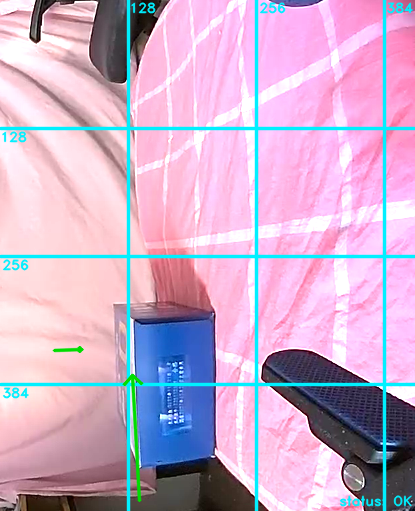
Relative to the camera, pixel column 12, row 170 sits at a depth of 122.3 cm.
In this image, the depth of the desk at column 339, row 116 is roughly 23.1 cm.
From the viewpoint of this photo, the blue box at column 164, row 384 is 34.3 cm away.
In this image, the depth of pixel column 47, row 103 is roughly 123.9 cm.
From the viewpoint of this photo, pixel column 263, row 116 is 29.6 cm away.
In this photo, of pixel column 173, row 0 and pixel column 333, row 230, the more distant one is pixel column 173, row 0.
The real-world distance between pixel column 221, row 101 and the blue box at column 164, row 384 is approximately 25.3 cm.
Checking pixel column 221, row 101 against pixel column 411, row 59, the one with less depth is pixel column 411, row 59.
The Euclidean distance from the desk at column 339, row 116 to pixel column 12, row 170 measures 124.5 cm.
